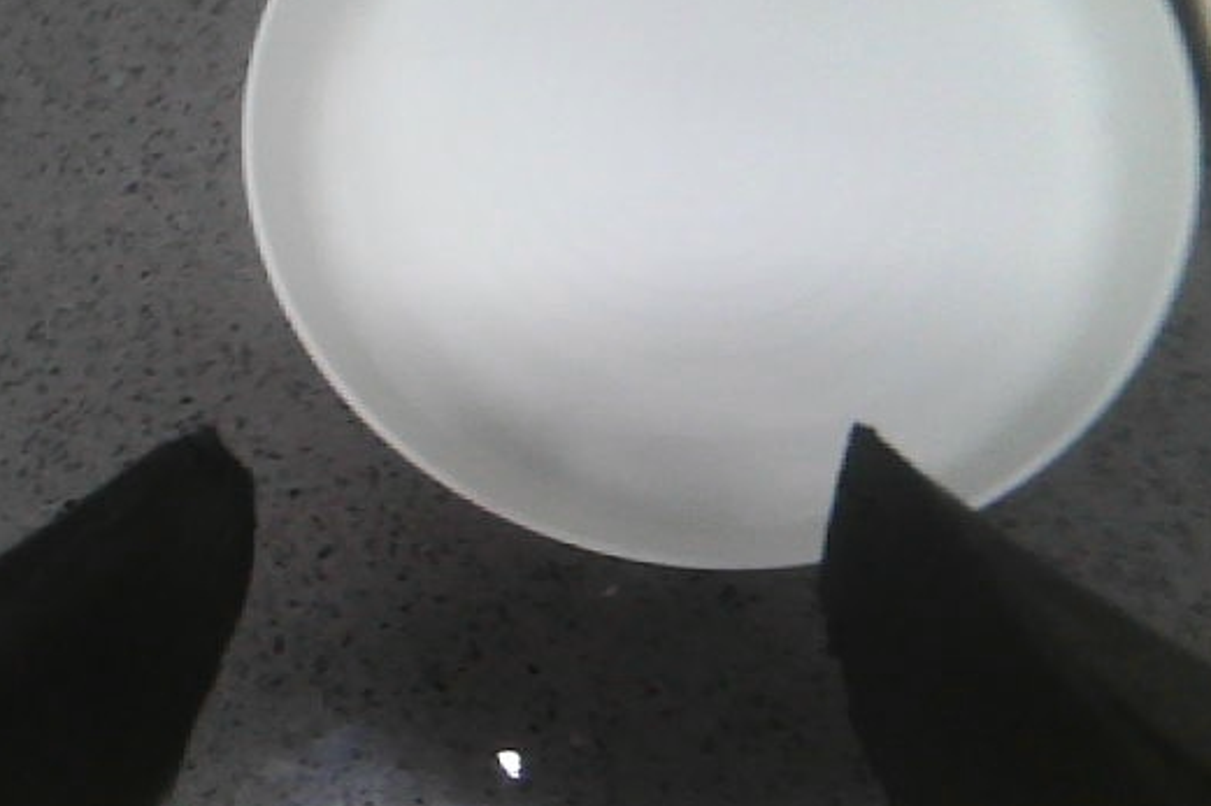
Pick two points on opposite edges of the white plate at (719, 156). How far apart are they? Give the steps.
Physical size: about 19.1 cm
Edge pixels: (242, 167), (1198, 167)
Size in the image = 1198 - 242 = 956 px
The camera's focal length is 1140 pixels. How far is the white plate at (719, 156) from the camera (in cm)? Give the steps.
Depth = focal length * physical size / size in the image = 1140 * 19.1 / 956 = 22.8 cm
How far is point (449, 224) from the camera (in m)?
0.25
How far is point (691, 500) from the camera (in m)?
0.22
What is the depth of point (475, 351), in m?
0.23
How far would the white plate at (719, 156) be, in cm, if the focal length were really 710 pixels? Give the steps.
Depth = focal length * physical size / size in the image = 710 * 19.1 / 956 = 14.2 cm
